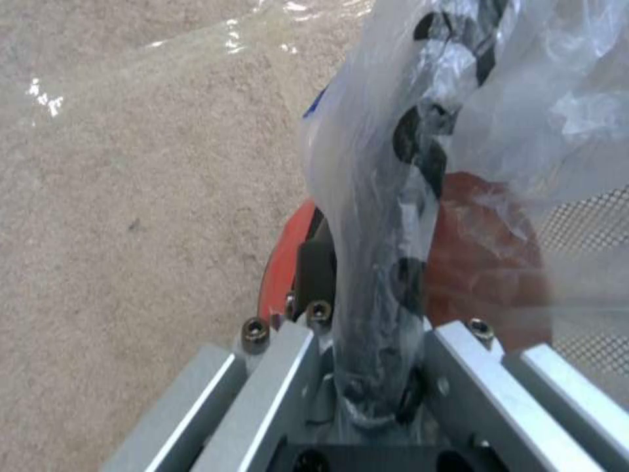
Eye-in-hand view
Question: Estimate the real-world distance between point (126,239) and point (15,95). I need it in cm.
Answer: 15.9 centimeters.

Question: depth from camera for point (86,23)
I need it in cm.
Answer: 36.1 centimeters.

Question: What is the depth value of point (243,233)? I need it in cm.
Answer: 37.7 centimeters.

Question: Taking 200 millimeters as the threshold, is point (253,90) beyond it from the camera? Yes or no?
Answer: Yes.

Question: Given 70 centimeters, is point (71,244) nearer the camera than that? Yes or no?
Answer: Yes.

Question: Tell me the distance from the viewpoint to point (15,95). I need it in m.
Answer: 0.329 meters.

